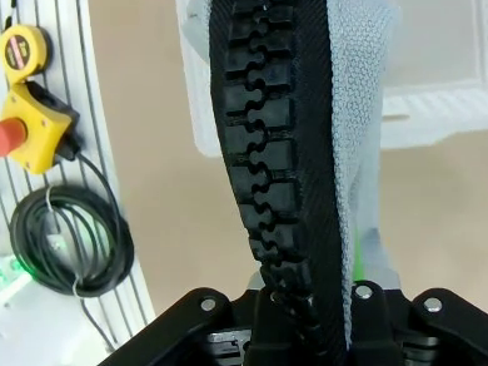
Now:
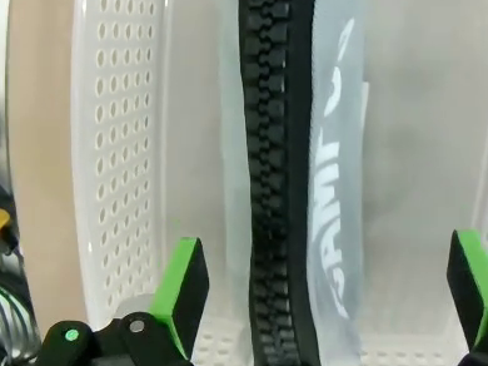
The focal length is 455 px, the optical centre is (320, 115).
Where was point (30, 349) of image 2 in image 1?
[101, 260]
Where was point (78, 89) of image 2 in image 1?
out of view
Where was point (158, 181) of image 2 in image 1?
out of view
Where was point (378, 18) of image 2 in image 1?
out of view
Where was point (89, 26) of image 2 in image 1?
out of view
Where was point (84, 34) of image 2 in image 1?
out of view
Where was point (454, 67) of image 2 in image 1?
out of view
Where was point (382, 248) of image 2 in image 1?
out of view
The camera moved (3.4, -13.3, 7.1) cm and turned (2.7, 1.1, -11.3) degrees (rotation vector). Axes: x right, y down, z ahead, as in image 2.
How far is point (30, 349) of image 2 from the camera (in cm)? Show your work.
Match in image 1: (101, 260)
Lens distortion: too large to triangulate
Depth ~ 41.1 cm
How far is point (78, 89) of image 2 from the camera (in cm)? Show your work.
Match in image 1: out of view, so can't triangulate
Depth ~ 16.9 cm
